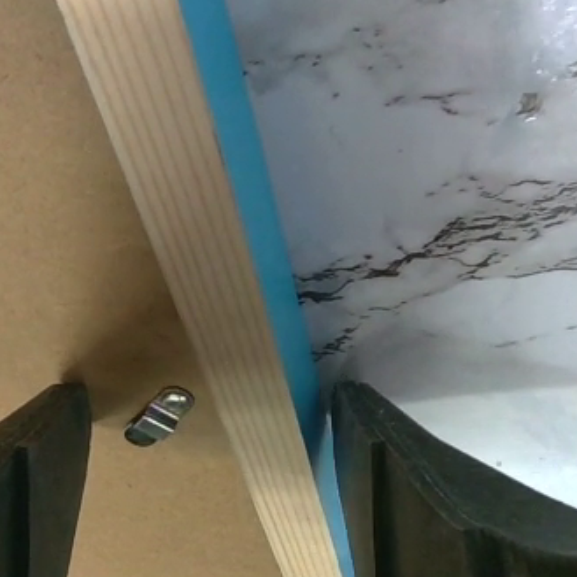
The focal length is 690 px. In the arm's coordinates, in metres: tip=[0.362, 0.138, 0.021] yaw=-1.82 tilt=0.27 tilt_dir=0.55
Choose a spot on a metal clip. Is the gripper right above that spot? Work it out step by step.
Metal clip: at (170, 406)
Going straight down, the gripper lands at: (211, 399)
Error right in the image ≈ -0.008 m
Error up in the image ≈ 0.000 m
Image right, in the arm's axes = (cos(yaw), sin(yaw)) = (cos(-1.82), sin(-1.82)) = (-0.247, -0.969)
Image up, in the arm's axes = (-sin(yaw), cos(yaw)) = (0.969, -0.247)
Move = error right × image right + error up × image up = -0.008 × (-0.247, -0.969) + 0.000 × (0.969, -0.247) = (0.002, 0.008) m
Goal = tip + move = (0.362, 0.138) + (0.002, 0.008) = (0.364, 0.146) m
Length of the move = √(0.002² + 0.008²) = 0.008 m
Lined up (within 0.02 m)? 0.008 < 0.02, so yes
